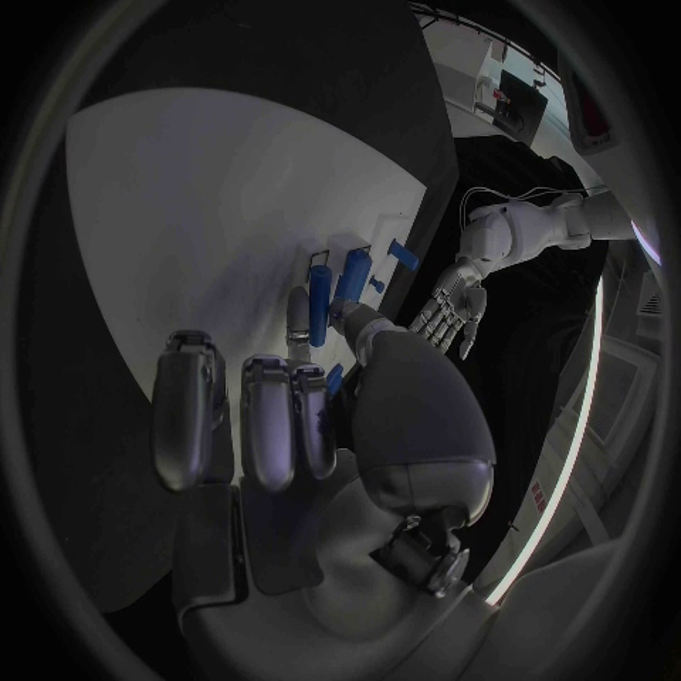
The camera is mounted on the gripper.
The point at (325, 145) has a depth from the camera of 10.4 cm.
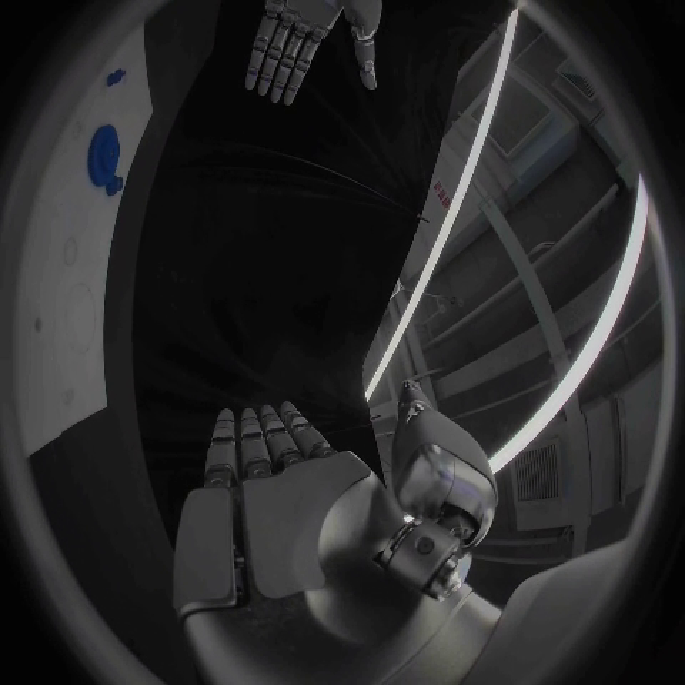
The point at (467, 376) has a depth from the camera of 255.9 cm.
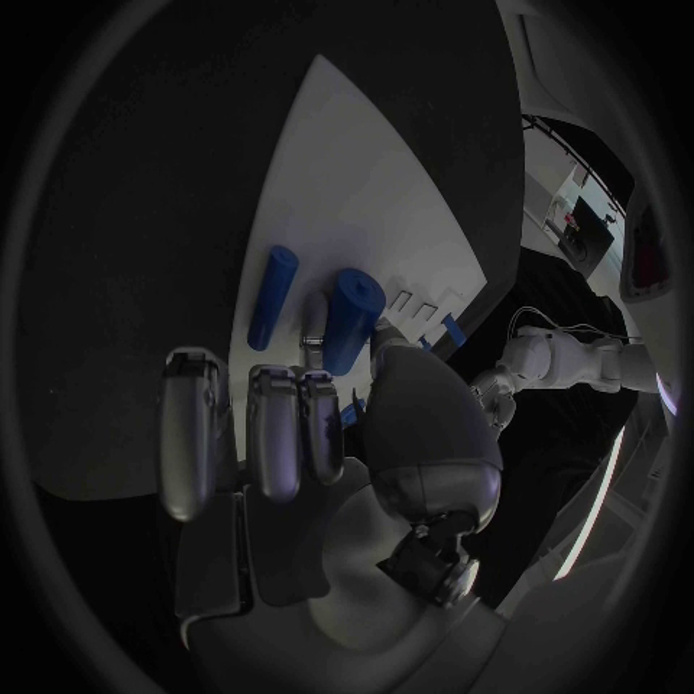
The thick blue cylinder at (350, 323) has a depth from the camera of 11.2 cm.
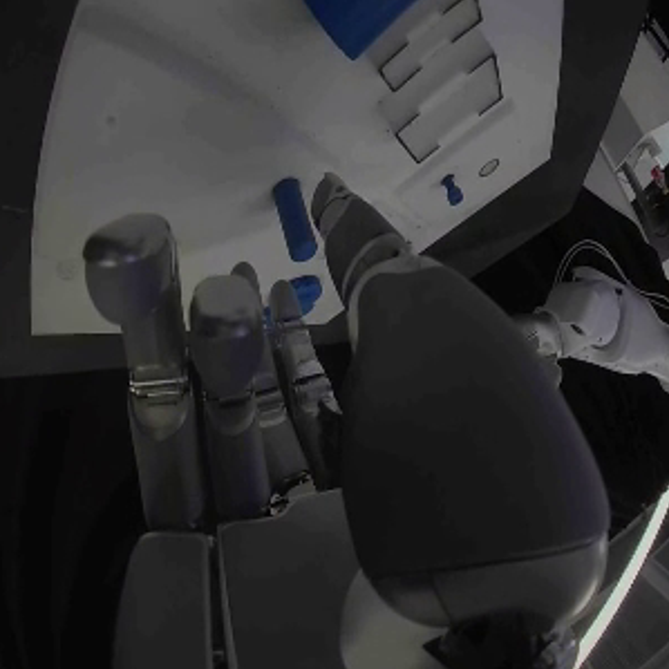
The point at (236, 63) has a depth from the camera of 10.2 cm.
